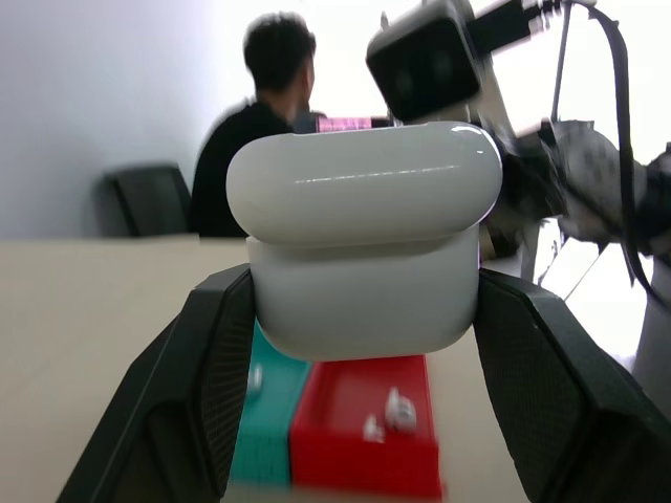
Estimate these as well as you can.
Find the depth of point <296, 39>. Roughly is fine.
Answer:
109 centimeters.
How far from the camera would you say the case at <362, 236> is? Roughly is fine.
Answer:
8 centimeters.
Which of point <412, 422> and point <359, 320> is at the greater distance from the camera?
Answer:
Point <412, 422>.
